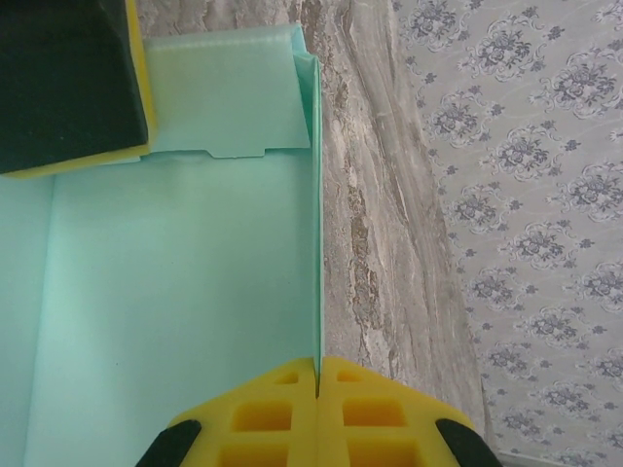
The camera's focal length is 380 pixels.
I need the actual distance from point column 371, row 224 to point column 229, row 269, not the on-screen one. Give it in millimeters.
213 millimetres
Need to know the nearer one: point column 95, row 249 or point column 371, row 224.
Point column 95, row 249
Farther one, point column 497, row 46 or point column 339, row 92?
Point column 497, row 46
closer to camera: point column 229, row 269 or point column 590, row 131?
Point column 229, row 269
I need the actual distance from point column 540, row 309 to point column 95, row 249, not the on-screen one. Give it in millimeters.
524 millimetres
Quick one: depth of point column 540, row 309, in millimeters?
491 millimetres
